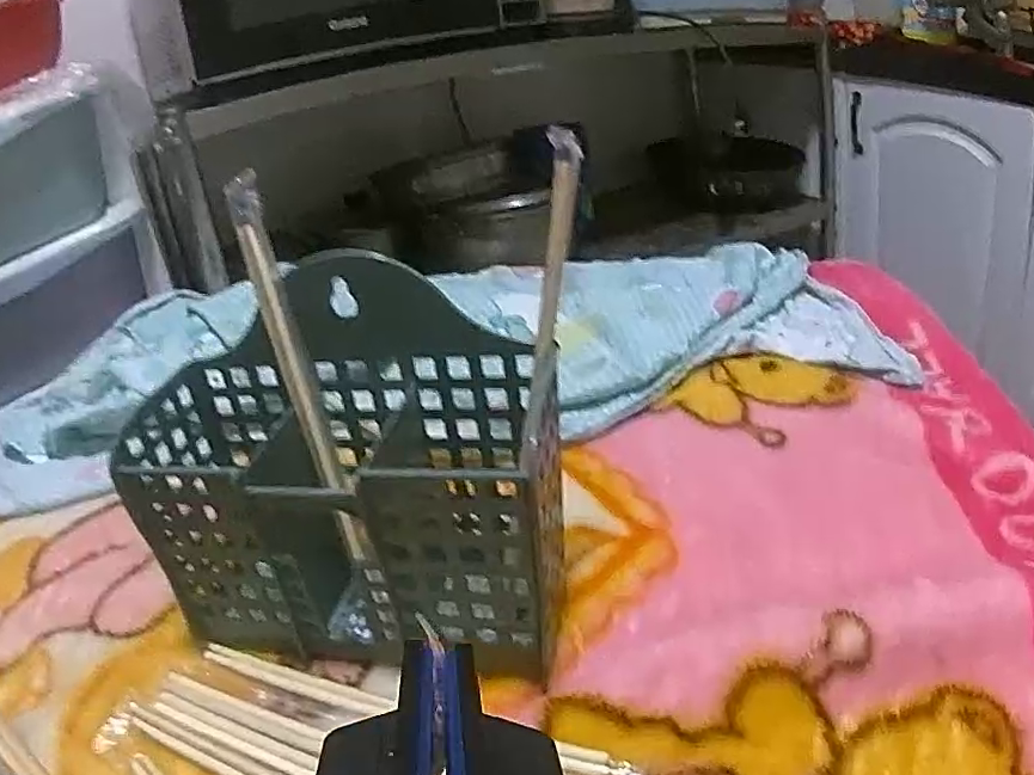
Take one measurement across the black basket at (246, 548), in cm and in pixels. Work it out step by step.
Actual size ~ 17.5 cm
Opposite edges: (325, 655), (360, 252)
Size in pixels = sqrt((360 - 325)**2 + (655 - 252)**2) = 405 px
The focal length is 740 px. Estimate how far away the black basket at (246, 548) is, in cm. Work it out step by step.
Depth = focal length * actual size / size in pixels = 740 * 17.5 / 405 = 32.0 cm
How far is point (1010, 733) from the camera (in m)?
0.216
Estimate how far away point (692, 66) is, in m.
1.351
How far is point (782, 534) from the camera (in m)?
0.338
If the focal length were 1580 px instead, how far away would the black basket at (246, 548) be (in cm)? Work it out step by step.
Depth = focal length * actual size / size in pixels = 1580 * 17.5 / 405 = 68.3 cm
